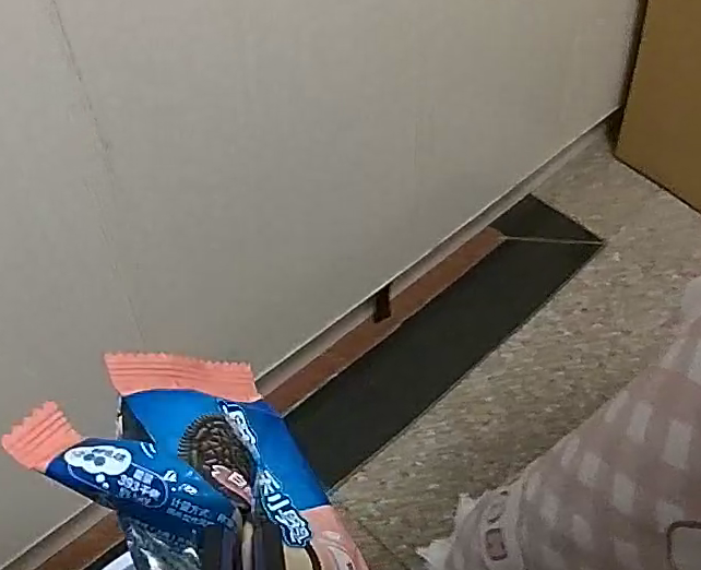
Are the camera and the spot at (212, 82) separated by more than 120 centimetres? Reply YES or NO.
Answer: NO
Range to the spot at (584, 395) (cm)?
Answer: 84.3 centimetres
Estimate the true distance between the spot at (569, 467) and the spot at (428, 80). Use cm.
Answer: 54.1 centimetres
